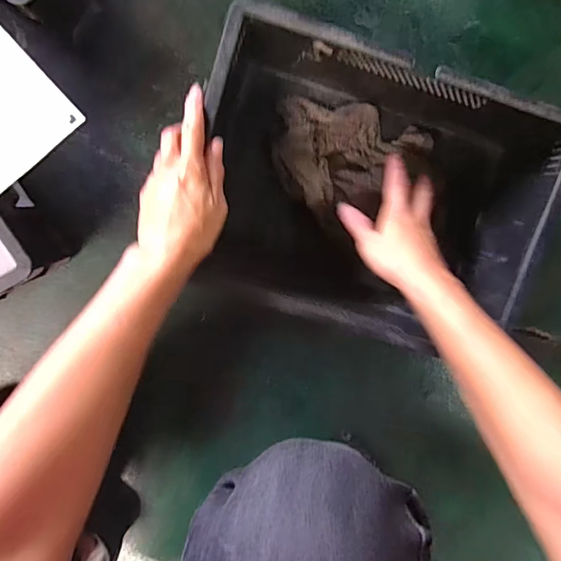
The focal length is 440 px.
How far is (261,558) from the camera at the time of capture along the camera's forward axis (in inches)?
7.88

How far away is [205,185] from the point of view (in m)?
0.37

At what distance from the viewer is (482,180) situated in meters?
0.51

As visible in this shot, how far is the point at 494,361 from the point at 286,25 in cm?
31.8

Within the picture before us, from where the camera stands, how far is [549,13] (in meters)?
0.50

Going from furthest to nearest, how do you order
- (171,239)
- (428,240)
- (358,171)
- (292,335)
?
(292,335)
(358,171)
(428,240)
(171,239)

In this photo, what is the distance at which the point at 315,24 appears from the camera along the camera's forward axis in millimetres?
380

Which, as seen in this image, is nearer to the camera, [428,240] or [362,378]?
[428,240]

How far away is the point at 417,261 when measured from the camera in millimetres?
386

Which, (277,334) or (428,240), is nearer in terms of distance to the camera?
(428,240)

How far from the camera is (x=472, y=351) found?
33.4 cm

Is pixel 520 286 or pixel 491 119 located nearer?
pixel 520 286

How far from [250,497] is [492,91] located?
0.38 meters

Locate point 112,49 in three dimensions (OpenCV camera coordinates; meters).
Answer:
(-0.184, -0.252, 0.480)

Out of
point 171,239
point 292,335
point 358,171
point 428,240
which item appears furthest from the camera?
point 292,335

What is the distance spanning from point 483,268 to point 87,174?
17.59 inches

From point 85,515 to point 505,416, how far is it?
11.05 inches

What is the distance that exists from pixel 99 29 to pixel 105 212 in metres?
0.19

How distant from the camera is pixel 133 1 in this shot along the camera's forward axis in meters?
0.47

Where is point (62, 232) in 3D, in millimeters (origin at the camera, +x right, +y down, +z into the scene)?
(-248, -55, 501)

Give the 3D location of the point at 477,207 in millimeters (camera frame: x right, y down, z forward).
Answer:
(229, -85, 520)

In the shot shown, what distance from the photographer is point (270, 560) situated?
199 mm

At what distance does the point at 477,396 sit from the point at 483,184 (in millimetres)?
284
